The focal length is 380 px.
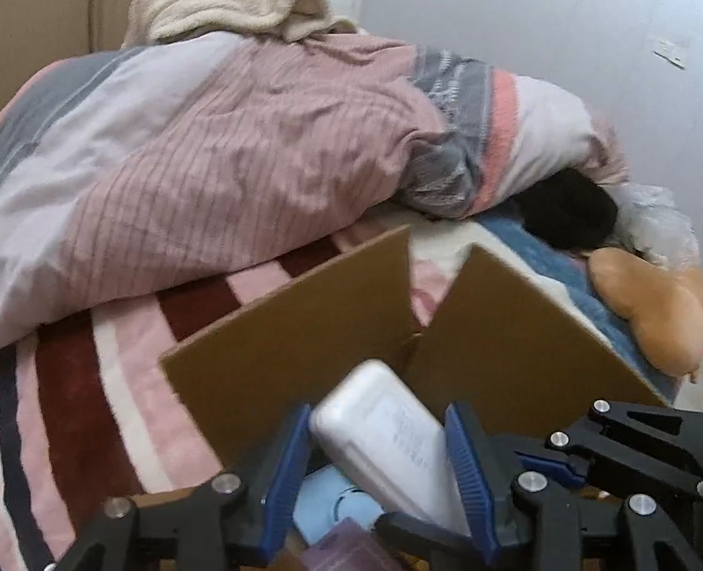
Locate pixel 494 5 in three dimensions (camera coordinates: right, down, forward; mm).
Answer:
(751, -1576, 1598)

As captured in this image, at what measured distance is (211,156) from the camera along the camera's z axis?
35.8 cm

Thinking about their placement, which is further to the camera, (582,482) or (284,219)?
(284,219)

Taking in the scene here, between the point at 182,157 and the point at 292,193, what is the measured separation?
4.82 inches

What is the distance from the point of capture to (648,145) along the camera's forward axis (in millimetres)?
1292

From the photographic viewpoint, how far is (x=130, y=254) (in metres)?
0.312

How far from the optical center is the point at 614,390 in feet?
0.482

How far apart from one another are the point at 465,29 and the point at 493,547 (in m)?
2.439

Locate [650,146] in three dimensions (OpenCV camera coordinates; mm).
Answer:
(1360, -678, 1287)

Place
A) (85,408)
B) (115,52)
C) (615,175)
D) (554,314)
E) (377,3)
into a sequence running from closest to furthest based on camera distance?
1. (554,314)
2. (85,408)
3. (115,52)
4. (615,175)
5. (377,3)

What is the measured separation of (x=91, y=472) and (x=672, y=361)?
601 millimetres

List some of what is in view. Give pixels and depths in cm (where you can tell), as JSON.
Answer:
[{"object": "soft orange pillow", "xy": [655, 307], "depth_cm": 36.7}, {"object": "charger", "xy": [390, 444], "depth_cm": 11.1}, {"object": "bed", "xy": [7, 450]}]

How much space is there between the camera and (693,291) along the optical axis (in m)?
0.379

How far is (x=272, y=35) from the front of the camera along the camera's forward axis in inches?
25.64

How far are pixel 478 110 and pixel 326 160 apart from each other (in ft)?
0.924

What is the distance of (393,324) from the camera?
0.672ft

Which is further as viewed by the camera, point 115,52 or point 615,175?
point 615,175

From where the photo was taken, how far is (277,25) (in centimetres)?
63.9
